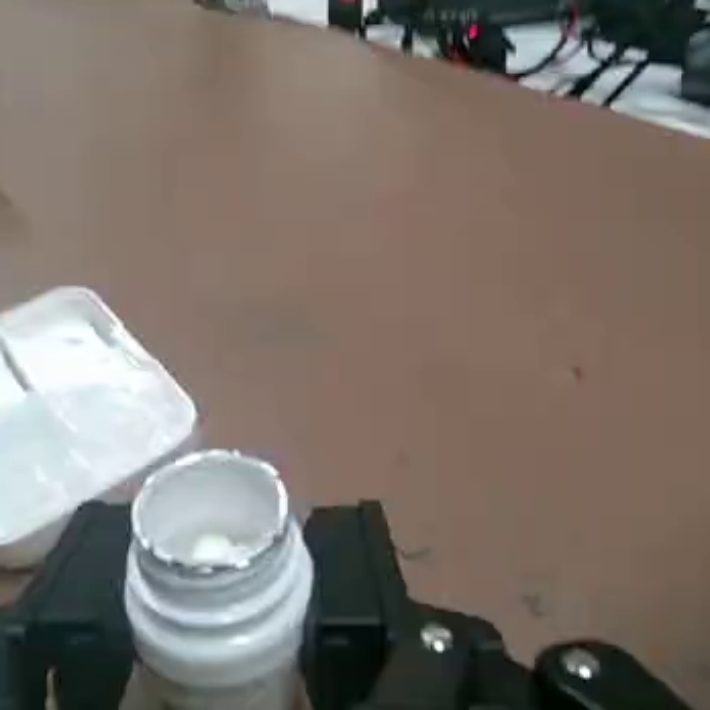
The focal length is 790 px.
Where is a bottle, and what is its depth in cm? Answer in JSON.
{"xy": [221, 572], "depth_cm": 10.9}
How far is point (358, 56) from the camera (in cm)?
62.3
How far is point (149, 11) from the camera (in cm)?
79.9
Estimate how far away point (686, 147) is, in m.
0.441
